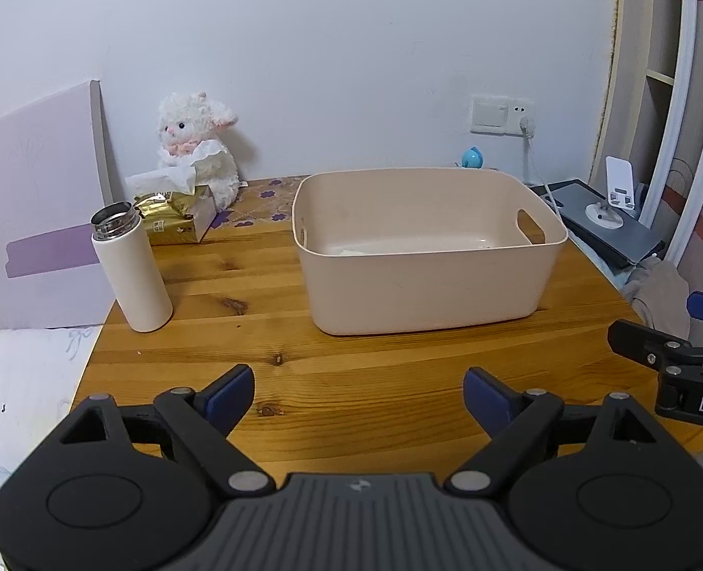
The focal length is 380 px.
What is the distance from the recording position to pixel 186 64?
1.922 feet

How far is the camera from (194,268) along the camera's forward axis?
52.4cm

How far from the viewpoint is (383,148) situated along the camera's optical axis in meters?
0.767

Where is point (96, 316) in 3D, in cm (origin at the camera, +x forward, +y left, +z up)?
(74.0, 60.1, -7.6)

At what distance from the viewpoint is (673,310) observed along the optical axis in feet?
1.795

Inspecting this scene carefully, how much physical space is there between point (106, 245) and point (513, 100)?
2.683 feet

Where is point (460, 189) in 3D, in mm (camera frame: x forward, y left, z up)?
(508, -155, 135)

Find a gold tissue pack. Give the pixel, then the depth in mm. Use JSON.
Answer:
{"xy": [174, 215], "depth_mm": 555}

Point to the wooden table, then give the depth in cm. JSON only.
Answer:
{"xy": [360, 360], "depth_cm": 38.7}

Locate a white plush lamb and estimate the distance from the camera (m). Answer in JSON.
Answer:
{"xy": [196, 149], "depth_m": 0.587}

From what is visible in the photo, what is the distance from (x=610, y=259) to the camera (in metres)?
0.631

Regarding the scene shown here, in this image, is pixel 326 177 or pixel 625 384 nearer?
pixel 625 384

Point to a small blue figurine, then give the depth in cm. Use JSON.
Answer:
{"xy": [475, 156], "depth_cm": 71.5}

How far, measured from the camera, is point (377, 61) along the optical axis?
645 millimetres

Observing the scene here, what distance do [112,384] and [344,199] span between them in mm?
376

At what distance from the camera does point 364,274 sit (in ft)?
1.105

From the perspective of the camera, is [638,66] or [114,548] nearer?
[114,548]

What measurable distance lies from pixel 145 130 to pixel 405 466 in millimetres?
758

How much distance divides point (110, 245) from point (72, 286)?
1.747ft

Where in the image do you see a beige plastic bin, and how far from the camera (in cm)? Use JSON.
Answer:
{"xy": [428, 274], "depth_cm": 34.2}

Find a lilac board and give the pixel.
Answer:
(26,193)

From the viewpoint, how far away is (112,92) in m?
0.580

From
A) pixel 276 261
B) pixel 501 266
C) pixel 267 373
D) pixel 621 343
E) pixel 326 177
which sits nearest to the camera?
pixel 621 343
